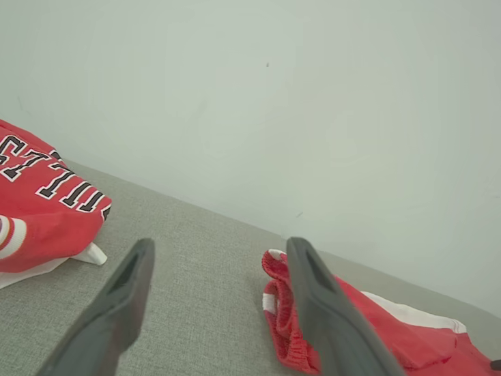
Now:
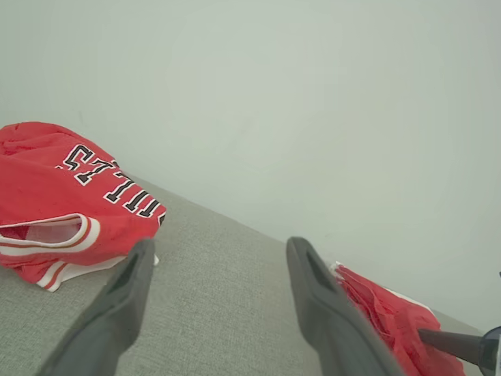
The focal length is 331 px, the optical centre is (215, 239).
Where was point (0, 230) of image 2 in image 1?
out of view
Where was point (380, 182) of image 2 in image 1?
[343, 156]
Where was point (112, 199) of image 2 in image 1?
[46, 195]
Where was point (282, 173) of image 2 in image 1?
[244, 153]
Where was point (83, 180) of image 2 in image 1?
[11, 175]
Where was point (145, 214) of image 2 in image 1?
[86, 209]
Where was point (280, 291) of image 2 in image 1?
[244, 278]
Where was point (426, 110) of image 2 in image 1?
[384, 79]
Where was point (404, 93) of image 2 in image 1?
[361, 62]
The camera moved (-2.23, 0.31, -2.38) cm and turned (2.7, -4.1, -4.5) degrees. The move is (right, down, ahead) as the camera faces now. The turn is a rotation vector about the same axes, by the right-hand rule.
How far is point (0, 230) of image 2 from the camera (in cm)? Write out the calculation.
Same point in image 1: out of view, so can't triangulate
Depth ~ 26.0 cm
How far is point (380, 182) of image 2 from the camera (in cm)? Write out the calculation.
Same point in image 1: (343, 156)
Lens distortion: small
Without the rotation = (343, 156) rotated by (-2.7, 4.1, 4.5) degrees = (375, 181)
Parallax in x = 375 - 380 = -5 px, too small to triangulate
Depth ~ 67.3 cm
